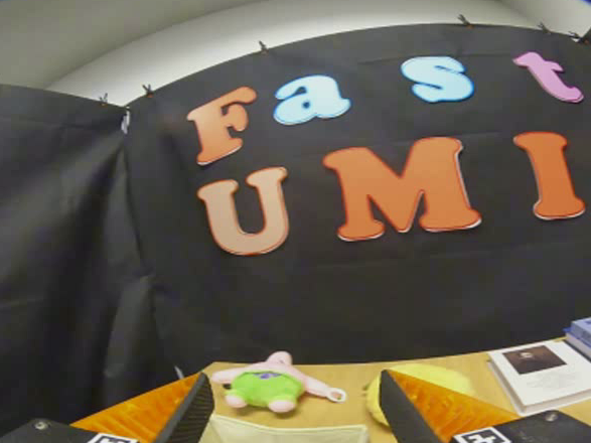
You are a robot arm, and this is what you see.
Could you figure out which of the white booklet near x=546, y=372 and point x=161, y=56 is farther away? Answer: point x=161, y=56
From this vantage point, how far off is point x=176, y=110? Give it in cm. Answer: 112.9
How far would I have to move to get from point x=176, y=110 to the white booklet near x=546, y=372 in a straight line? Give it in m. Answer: 1.393
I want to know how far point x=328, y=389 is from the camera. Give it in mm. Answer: 523
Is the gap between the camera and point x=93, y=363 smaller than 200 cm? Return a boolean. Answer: True
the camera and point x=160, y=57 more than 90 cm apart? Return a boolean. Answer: True
